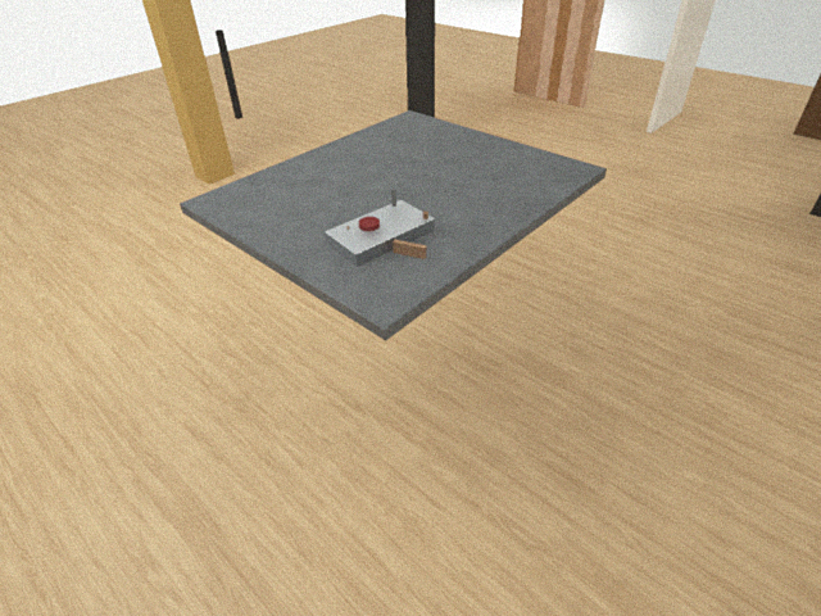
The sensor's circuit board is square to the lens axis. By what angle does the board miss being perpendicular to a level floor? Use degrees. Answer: 40°
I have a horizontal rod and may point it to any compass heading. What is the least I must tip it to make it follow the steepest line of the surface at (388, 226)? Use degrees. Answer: 0°
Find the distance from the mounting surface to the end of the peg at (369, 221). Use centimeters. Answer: 1.1 cm
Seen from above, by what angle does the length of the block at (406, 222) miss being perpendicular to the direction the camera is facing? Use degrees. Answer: 40°
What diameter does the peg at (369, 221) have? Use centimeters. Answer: 4.6 cm
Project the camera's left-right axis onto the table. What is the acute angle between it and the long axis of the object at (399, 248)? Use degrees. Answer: 22°
